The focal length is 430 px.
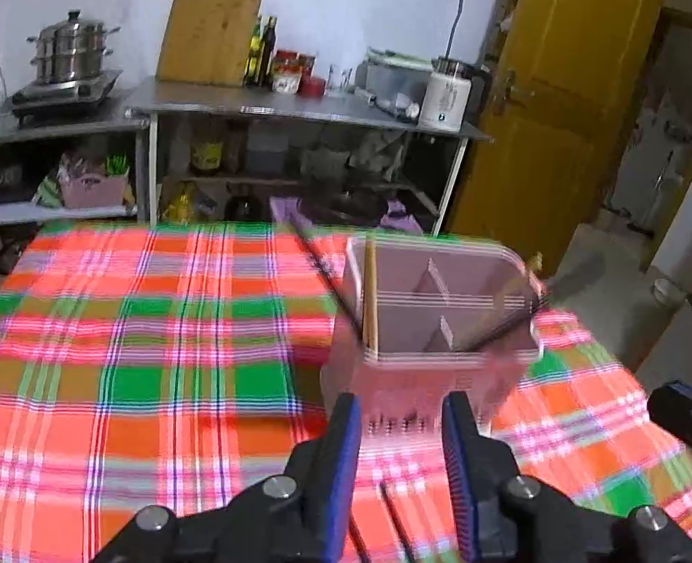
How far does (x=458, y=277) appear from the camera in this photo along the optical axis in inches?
13.76

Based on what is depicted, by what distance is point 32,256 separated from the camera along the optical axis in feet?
1.465

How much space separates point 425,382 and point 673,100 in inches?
157.96

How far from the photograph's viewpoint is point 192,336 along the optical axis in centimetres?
38.4

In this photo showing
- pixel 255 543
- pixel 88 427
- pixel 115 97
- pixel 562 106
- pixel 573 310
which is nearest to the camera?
pixel 255 543

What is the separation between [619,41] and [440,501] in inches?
76.88

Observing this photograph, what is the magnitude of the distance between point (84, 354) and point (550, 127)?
175.5 centimetres

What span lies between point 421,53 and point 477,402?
5.380ft

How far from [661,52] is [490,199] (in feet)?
8.351

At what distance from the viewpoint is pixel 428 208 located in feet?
5.274

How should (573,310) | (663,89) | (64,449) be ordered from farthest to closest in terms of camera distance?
1. (663,89)
2. (573,310)
3. (64,449)

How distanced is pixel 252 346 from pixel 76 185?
3.279 feet

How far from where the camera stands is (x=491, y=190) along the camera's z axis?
1.631 metres

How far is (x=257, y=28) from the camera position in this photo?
1323 millimetres

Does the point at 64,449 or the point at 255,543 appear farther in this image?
the point at 64,449

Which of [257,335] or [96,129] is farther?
[96,129]

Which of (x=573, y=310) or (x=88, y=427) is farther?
(x=573, y=310)

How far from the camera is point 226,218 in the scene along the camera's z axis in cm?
165.3

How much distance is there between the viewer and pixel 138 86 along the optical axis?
121.7 cm

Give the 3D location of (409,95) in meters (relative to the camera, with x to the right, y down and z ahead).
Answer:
(0.215, -0.674, 1.431)

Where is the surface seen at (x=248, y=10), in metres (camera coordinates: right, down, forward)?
(-0.366, -0.937, 1.244)

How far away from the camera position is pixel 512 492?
0.072 meters

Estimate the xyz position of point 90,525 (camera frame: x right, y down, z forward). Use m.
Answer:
(-0.182, 0.162, 0.218)
